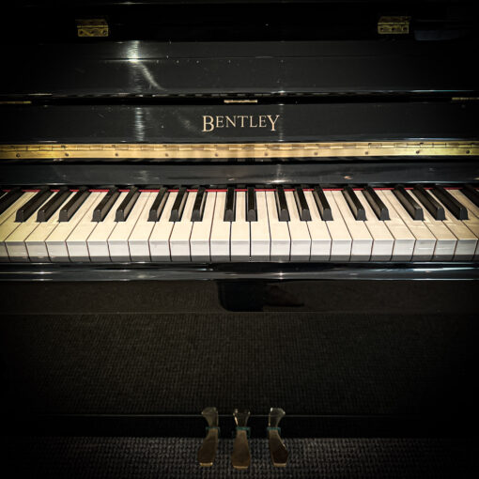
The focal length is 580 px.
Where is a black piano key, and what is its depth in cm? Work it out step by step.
Pixel: (33, 205)
Edges: (16, 221), (49, 189)
Apparent size = √((49 - 16)² + (221 - 189)²) = 46 px
Actual size ≈ 6.5 cm
Depth = focal length × actual size / apparent size = 580 × 6.5 / 46 = 82.0 cm
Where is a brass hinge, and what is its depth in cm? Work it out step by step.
Pixel: (394, 25)
Edges: (378, 26), (409, 24)
Apparent size = √((409 - 378)² + (26 - 24)²) = 31 px
Actual size ≈ 4.4 cm
Depth = focal length × actual size / apparent size = 580 × 4.4 / 31 = 82.3 cm
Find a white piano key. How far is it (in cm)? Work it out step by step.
Pixel: (182, 232)
Edges: (177, 260), (191, 192)
Apparent size = √((191 - 177)² + (260 - 192)²) = 69 px
Actual size ≈ 9.3 cm
Depth = focal length × actual size / apparent size = 580 × 9.3 / 69 = 78.2 cm
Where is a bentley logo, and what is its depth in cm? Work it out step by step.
Pixel: (239, 121)
Edges: (203, 122), (277, 120)
Apparent size = √((277 - 203)² + (122 - 120)²) = 74 px
Actual size ≈ 10.9 cm
Depth = focal length × actual size / apparent size = 580 × 10.9 / 74 = 85.4 cm
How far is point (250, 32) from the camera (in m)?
0.825
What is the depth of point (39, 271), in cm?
78.2
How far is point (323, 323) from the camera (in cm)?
100.3
